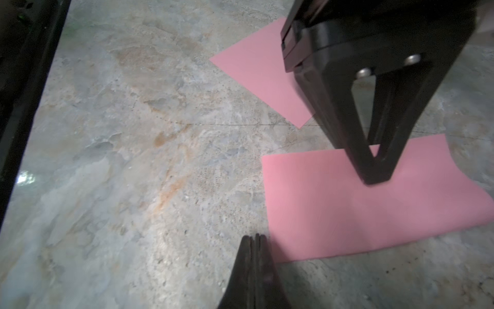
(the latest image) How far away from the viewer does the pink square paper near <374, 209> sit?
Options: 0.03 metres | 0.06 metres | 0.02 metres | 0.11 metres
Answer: 0.11 metres
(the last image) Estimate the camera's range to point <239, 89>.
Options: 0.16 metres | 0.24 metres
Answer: 0.16 metres
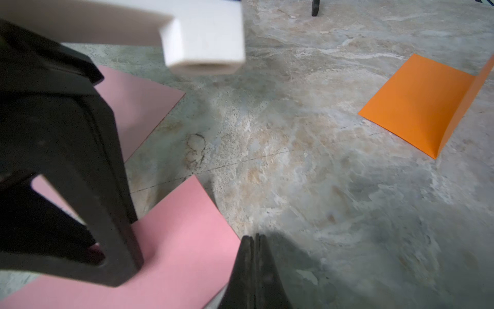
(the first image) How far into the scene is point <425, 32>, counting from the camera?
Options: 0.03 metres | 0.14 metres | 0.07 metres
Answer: 0.07 metres
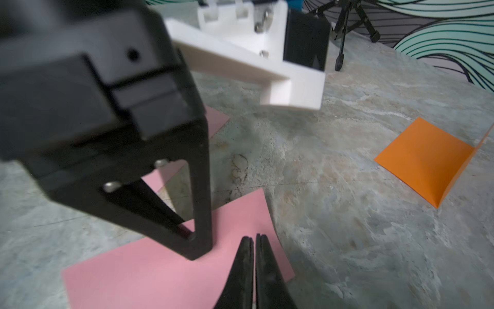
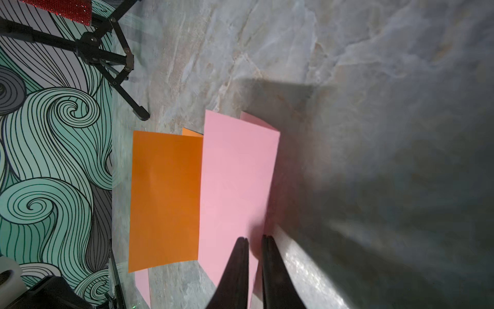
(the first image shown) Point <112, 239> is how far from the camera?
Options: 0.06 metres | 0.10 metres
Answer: 0.10 metres
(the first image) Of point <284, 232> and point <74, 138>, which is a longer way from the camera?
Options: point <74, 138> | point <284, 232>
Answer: point <74, 138>
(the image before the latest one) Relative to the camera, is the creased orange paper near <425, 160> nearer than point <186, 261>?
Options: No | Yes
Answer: No
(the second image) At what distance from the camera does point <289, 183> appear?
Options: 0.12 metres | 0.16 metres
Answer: 0.12 metres
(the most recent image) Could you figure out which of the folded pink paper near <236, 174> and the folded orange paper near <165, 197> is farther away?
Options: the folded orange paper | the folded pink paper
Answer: the folded orange paper
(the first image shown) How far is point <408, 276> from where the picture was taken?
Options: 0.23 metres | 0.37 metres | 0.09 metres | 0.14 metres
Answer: 0.09 metres
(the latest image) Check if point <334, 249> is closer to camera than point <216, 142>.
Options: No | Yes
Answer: Yes
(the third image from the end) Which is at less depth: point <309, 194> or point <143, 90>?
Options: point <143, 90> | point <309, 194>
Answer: point <309, 194>
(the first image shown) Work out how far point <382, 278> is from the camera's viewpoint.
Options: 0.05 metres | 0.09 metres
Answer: 0.09 metres
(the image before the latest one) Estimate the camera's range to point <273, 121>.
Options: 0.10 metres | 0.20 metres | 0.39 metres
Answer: 0.20 metres
